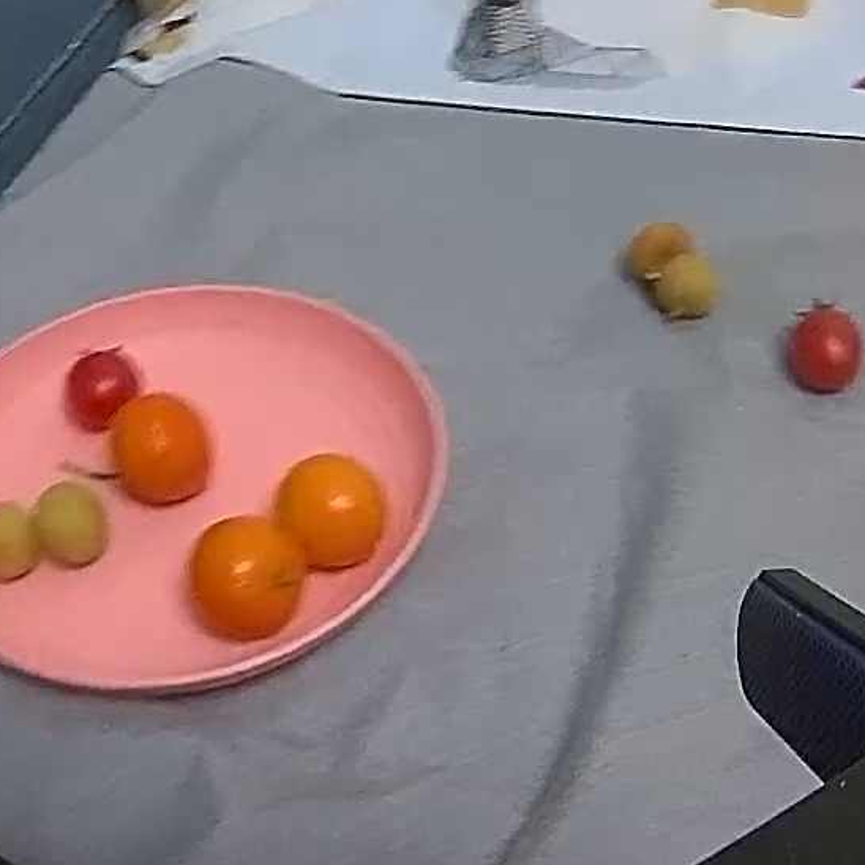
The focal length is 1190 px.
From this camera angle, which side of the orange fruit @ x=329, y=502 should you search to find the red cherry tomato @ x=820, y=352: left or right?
Right

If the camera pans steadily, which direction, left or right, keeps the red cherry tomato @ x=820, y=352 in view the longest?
Right

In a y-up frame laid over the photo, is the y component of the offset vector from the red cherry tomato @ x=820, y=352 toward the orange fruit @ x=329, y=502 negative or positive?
Negative

